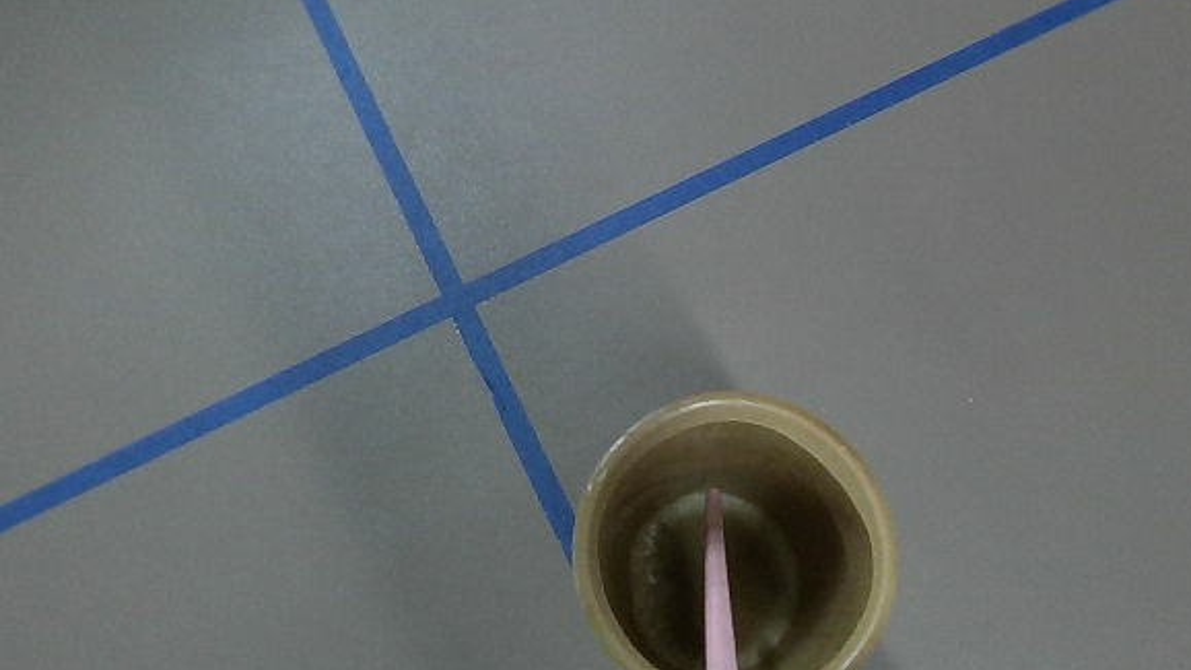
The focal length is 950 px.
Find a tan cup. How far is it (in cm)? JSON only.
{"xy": [845, 532], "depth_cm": 27.0}
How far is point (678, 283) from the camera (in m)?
0.387
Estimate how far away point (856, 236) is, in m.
0.390
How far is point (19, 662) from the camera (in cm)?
35.6
